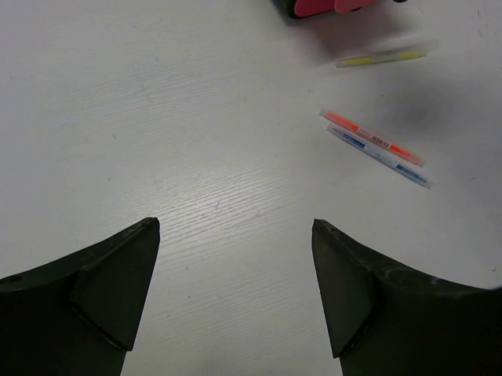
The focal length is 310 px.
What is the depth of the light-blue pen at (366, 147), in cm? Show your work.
True span ≈ 15.4 cm
Opposite edges: (328, 125), (431, 185)
Span in the image = √((431 - 328)² + (185 - 125)²) = 119 px
Depth = focal length · true span / span in the image = 310 · 15.4 / 119 = 40.1 cm
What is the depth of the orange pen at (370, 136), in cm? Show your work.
True span ≈ 15.3 cm
Opposite edges: (320, 110), (423, 164)
Span in the image = √((423 - 320)² + (164 - 110)²) = 116 px
Depth = focal length · true span / span in the image = 310 · 15.3 / 116 = 40.9 cm
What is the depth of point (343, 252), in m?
0.100
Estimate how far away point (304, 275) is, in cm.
34.2
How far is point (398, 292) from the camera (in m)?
0.064
